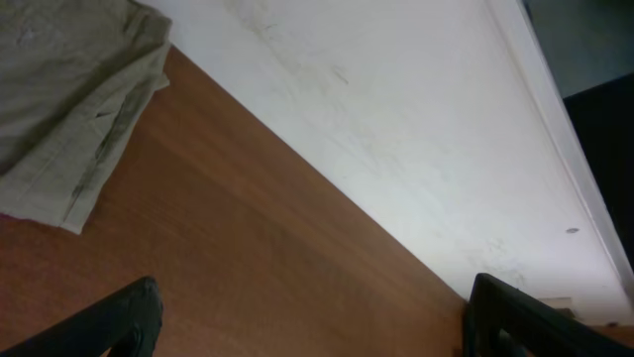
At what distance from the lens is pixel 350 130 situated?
534mm

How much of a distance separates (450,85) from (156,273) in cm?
43.8

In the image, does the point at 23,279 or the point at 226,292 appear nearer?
the point at 23,279

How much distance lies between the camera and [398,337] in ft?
2.12

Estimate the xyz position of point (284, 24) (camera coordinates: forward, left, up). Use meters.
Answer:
(0.416, 0.044, 0.202)

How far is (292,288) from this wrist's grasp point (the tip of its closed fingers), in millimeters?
421

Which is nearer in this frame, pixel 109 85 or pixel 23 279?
pixel 23 279

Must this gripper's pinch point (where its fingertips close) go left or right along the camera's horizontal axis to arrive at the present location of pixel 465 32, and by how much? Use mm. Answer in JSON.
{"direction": "right", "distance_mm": 176}

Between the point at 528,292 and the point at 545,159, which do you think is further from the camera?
the point at 528,292

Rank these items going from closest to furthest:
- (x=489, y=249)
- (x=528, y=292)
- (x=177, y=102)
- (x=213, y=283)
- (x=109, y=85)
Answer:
1. (x=109, y=85)
2. (x=213, y=283)
3. (x=177, y=102)
4. (x=489, y=249)
5. (x=528, y=292)

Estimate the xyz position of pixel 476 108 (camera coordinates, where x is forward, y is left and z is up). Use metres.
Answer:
(0.456, -0.226, 0.101)

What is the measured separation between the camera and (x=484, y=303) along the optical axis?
3.47 inches

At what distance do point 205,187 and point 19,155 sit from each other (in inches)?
7.71

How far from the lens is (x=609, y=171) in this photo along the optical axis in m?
0.68

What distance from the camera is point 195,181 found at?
16.95 inches

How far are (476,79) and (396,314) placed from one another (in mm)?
481

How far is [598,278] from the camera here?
2.391 feet

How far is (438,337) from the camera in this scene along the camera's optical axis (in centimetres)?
76.0

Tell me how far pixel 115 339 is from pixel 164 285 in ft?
1.06

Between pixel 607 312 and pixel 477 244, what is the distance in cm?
47.4

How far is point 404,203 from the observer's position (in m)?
0.65

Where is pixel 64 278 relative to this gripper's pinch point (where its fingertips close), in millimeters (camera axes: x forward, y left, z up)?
(205, 239, -59)

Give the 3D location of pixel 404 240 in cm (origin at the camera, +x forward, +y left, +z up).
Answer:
(75.9, -20.3, -14.3)

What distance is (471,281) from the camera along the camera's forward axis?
2.796 ft

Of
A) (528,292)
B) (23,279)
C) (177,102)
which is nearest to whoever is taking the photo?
(23,279)

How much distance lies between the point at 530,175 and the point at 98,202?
2.032ft

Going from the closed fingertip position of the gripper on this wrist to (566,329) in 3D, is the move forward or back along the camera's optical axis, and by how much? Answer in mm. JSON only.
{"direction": "back", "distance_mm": 33}
